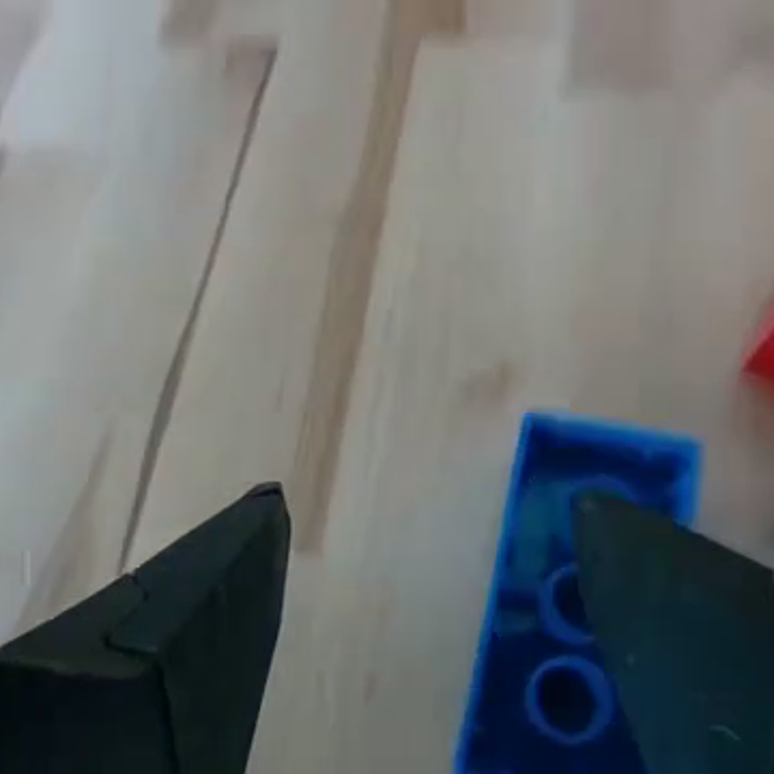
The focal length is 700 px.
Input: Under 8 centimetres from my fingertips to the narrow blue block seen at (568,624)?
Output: Yes.
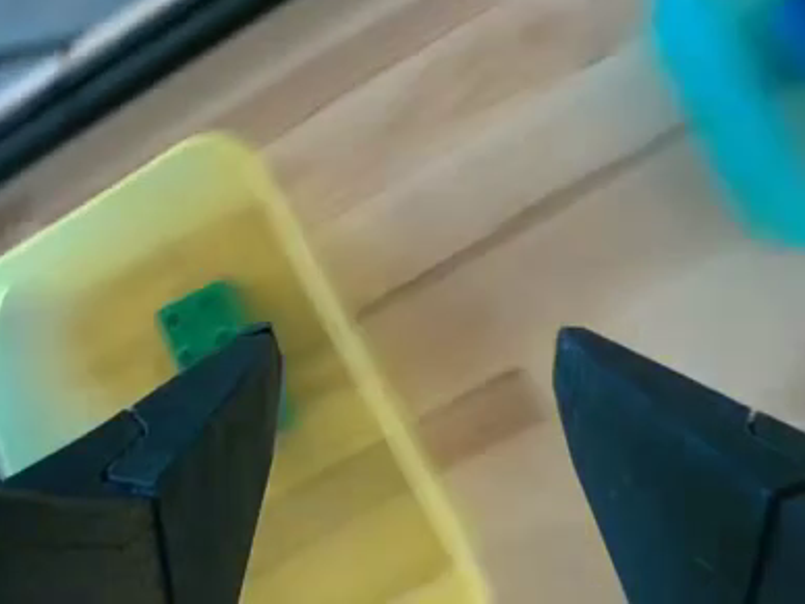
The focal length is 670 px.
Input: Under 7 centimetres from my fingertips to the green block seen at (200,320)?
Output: No.
